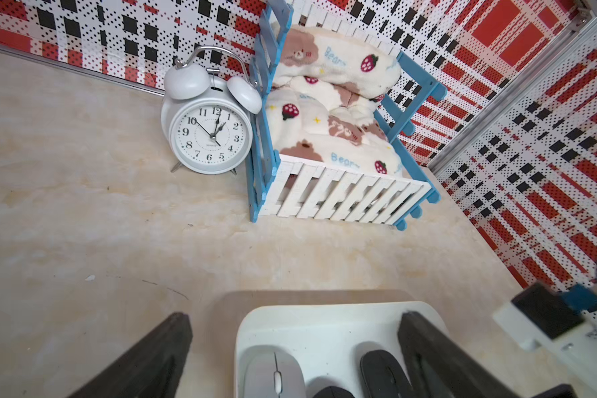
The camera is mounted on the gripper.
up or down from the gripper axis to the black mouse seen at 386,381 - down
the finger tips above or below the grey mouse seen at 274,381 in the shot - above
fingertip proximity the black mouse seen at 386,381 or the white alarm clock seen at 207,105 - the black mouse
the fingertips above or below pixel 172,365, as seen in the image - above
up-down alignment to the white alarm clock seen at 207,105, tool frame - 6.0 centimetres up
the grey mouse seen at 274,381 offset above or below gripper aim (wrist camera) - 13.2 centimetres down
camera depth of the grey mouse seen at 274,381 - 19.4 centimetres
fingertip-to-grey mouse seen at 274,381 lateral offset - 1.5 centimetres left
